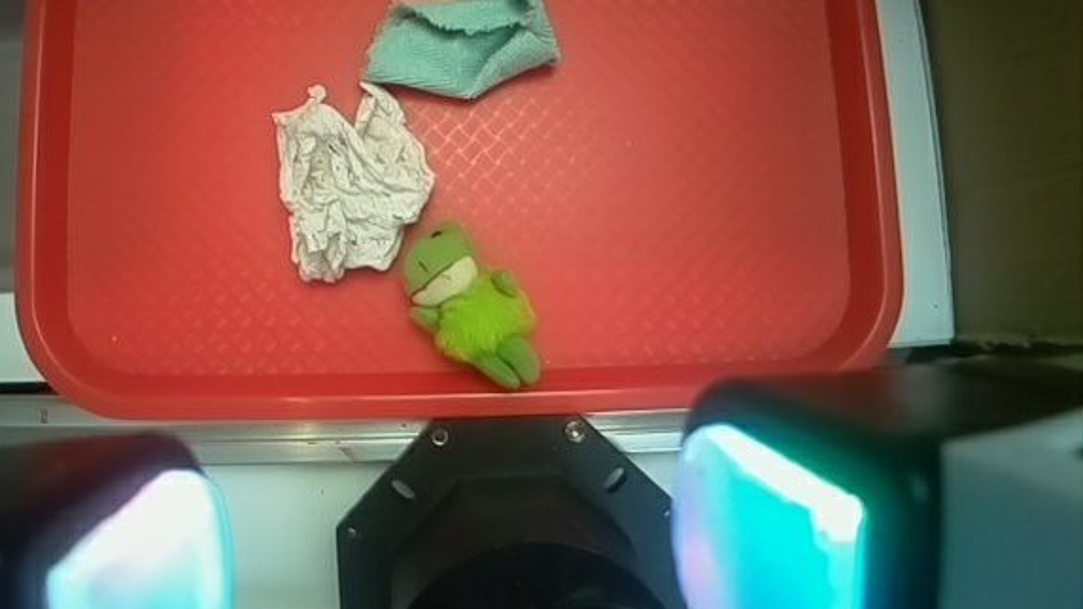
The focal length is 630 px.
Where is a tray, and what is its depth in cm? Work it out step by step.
Location: (696, 165)
Edges: (23, 108), (883, 96)
Apparent size = √((883 − 23)² + (108 − 96)²) = 860 px
Real size ≈ 40.8 cm
Distance = focal length × real size ÷ apparent size = 630 × 40.8 ÷ 860 = 29.9 cm
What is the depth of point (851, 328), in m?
0.286
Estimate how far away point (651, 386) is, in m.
0.276
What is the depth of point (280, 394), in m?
0.274
